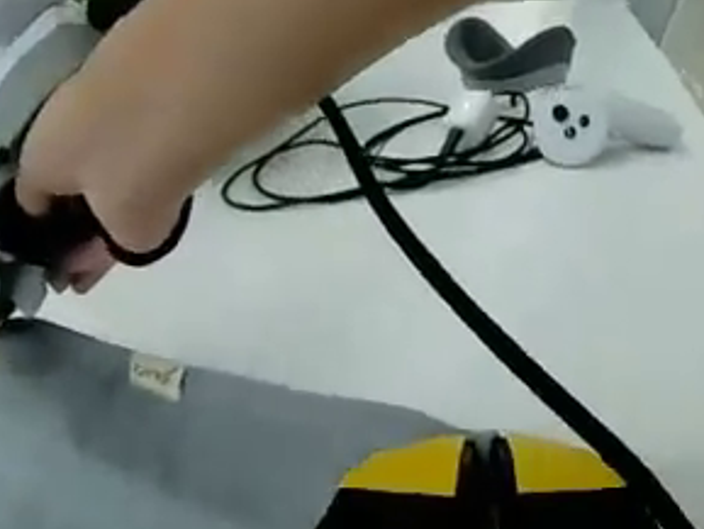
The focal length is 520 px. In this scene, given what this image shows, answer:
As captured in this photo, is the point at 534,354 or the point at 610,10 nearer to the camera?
the point at 534,354

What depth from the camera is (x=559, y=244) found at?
31.6cm

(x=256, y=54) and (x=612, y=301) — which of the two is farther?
(x=612, y=301)

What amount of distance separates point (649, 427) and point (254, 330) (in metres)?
0.222

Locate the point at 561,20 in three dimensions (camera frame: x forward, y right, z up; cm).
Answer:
(101.1, 45.5, 55.7)

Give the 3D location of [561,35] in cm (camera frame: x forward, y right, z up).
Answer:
(49.8, 22.3, 25.5)

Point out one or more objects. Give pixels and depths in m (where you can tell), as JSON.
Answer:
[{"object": "black cable", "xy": [493, 342]}, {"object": "grey towel", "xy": [86, 513]}, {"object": "white table", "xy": [573, 269], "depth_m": 0.291}]

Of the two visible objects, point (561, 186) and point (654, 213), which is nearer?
point (654, 213)

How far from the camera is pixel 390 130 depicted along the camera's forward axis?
1.758 ft

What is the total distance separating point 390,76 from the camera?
2.466 ft

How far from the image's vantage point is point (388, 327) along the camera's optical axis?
28.8cm

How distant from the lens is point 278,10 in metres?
0.097

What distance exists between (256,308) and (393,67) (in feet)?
1.995

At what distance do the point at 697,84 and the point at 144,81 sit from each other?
12.476 ft

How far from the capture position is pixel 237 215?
0.449 m

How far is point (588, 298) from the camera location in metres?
0.268

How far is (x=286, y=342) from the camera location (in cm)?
29.5

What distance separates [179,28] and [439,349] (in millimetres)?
205
